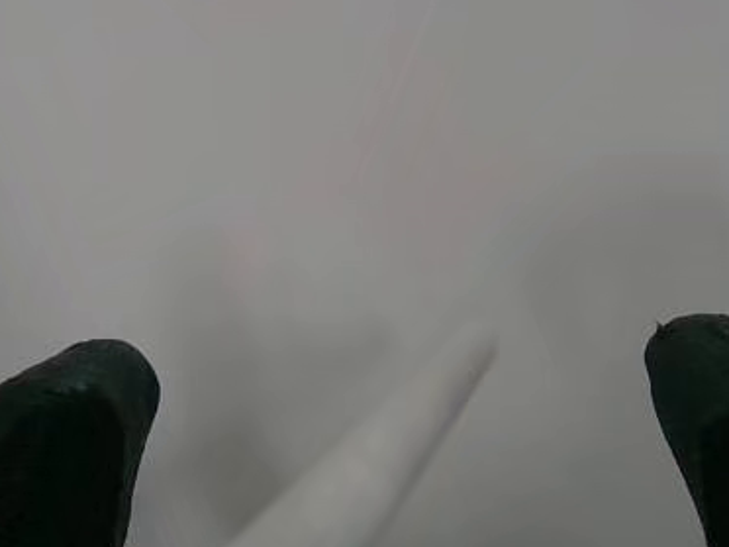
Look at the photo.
Query: Is the point at (22, 510) in excess of 0.029m from the lens?
Result: yes
Query: In this picture, how far from the camera is the point at (40, 398) in m?
Result: 0.076m
Query: I want to know how far the point at (42, 444) is from the camera. In m, please.
Result: 0.073m
Query: How far into the scene is the point at (132, 377), counting from the camera in m?
Result: 0.088m
